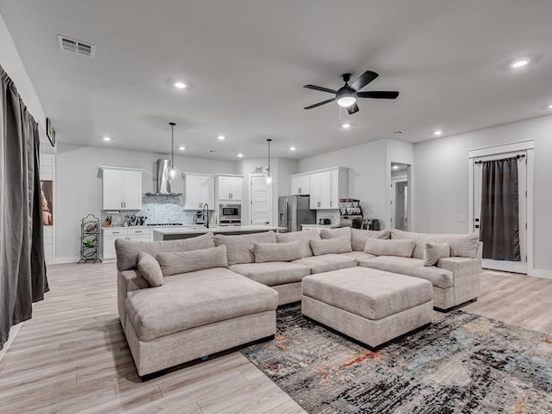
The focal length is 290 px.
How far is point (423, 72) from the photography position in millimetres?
3385

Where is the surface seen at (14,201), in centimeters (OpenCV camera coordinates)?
(-221, -5, 245)

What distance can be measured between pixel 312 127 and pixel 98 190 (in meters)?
5.56

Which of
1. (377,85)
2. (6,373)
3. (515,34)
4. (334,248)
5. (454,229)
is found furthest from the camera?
(454,229)

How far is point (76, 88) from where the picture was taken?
12.5ft

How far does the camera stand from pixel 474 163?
585cm

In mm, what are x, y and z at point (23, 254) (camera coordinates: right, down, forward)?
(-2303, 434, 2637)

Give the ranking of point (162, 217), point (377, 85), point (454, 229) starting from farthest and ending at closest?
point (162, 217)
point (454, 229)
point (377, 85)

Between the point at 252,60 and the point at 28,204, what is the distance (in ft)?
8.73

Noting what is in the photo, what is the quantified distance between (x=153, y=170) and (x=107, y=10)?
6021mm

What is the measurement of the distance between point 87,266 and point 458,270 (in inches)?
280

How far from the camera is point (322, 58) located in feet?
10.0

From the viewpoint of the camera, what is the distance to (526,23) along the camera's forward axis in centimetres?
251

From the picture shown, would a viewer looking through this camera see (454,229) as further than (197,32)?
Yes

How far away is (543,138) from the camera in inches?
196

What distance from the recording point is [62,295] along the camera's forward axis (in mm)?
4186

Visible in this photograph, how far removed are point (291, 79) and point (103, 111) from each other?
10.5 ft

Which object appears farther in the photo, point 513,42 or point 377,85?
point 377,85

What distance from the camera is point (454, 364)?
2228 mm

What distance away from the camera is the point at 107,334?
283cm

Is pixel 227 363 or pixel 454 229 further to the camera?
pixel 454 229

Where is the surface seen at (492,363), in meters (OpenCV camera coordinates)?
(1.71, 1.24, 2.24)

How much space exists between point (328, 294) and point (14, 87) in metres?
3.40
